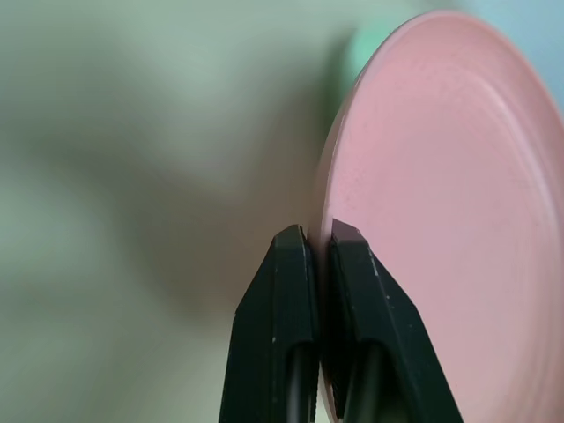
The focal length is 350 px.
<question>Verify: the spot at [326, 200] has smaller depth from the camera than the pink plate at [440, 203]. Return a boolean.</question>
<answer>true</answer>
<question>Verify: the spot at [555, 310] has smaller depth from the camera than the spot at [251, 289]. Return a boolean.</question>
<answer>false</answer>
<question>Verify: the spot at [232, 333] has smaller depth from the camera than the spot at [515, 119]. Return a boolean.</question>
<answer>true</answer>
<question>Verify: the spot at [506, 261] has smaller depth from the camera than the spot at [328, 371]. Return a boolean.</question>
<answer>false</answer>
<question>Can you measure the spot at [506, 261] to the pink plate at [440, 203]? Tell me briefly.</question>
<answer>It's about 6.0 centimetres.</answer>
